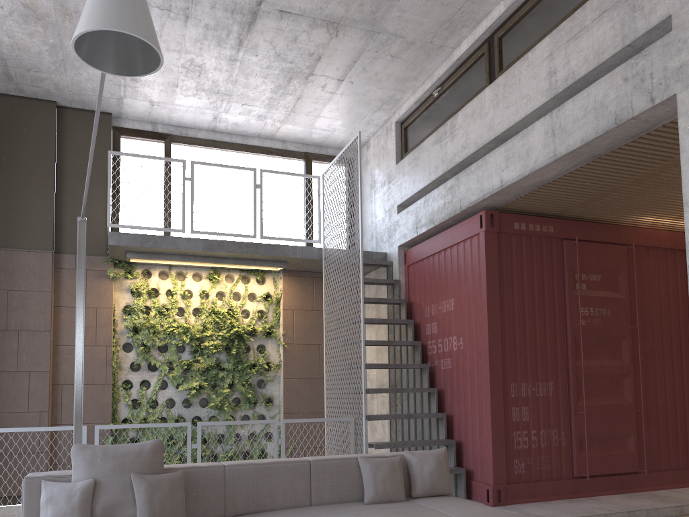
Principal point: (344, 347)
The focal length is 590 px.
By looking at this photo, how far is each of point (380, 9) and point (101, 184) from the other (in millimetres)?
4287

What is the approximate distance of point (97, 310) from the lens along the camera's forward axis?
25.4 ft

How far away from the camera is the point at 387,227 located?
8.33 metres

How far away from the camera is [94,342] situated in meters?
7.70

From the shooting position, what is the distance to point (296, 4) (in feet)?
19.2

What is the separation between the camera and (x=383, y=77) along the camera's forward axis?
284 inches

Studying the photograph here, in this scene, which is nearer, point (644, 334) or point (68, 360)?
point (644, 334)

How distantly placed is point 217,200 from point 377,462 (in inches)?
218

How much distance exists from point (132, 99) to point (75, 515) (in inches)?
237

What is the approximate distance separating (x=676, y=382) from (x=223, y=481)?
571 centimetres

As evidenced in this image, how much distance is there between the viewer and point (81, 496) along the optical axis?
3550 millimetres

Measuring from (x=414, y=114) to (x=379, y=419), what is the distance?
4.07m

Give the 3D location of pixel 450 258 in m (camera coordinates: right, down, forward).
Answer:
(1.25, -1.05, 6.93)

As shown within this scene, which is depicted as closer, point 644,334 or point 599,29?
point 599,29

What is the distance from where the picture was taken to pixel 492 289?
623cm

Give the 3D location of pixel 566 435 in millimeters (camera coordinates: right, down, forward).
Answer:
(2422, 958, 6447)

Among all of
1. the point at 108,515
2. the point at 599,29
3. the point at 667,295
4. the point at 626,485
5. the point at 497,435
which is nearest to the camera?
the point at 108,515

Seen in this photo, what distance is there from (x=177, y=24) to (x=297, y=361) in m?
4.45

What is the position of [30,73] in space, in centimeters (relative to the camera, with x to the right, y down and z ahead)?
(-372, -325, 700)

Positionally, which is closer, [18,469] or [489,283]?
[489,283]

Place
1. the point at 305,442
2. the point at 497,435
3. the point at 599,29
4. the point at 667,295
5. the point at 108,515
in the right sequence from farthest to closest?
the point at 305,442
the point at 667,295
the point at 497,435
the point at 599,29
the point at 108,515

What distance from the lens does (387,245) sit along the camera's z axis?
8.31m

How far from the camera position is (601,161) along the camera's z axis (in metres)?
5.14
